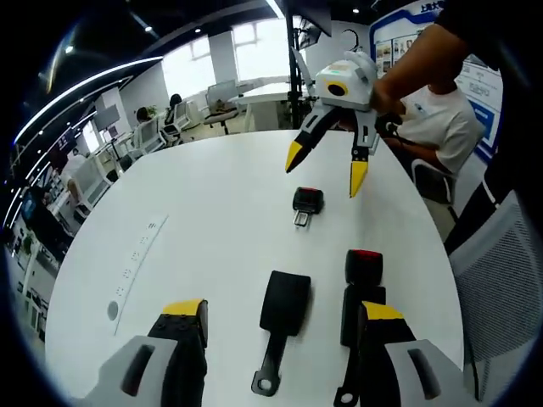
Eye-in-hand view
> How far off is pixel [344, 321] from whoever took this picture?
16.8 cm
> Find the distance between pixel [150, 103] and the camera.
350.5 cm
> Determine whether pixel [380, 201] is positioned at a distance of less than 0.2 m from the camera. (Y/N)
N
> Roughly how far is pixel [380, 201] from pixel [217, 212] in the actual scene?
32.9 cm
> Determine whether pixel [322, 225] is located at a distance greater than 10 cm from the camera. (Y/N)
Y
